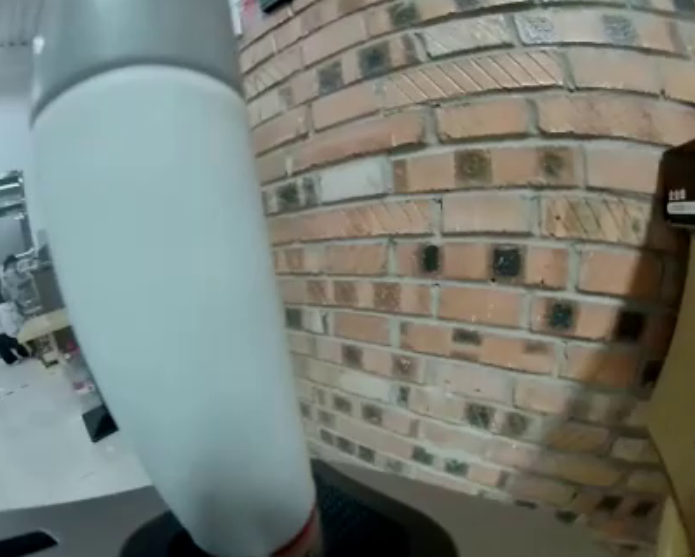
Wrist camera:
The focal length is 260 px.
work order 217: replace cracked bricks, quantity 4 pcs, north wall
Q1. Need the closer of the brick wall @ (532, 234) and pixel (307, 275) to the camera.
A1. The brick wall @ (532, 234).

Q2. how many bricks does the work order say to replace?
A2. 4 pcs

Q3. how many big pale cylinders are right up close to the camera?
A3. there is one big pale cylinder up close.

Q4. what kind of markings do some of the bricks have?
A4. dark square spots and diagonal grooves

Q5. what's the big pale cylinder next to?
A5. the big pale cylinder is next to a brick wall.

